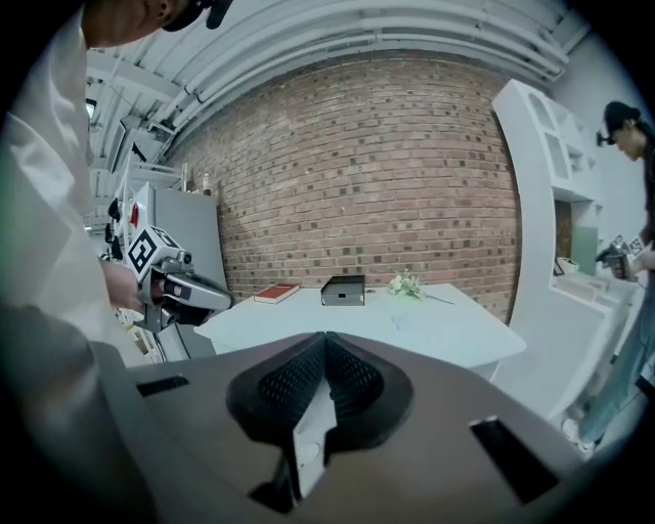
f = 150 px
### Which is more close to camera, the surface at [452, 303] or the surface at [413, 235]?
The surface at [452, 303]

### From where this photo was taken, how far away is the surface at [334, 248]?
36.4 inches

### Give me the range from the camera to the surface at [350, 290].
28.5 inches

### What distance is the surface at [217, 198] from the camera at?
44.0 inches

### What's the depth of the surface at [295, 261] in this frame?
39.7 inches

### Distance from the surface at [413, 235] to the surface at [350, 290]?
18.4 inches

### Tell me how far into the scene the surface at [342, 230] sits, measured from the camera.
35.3 inches

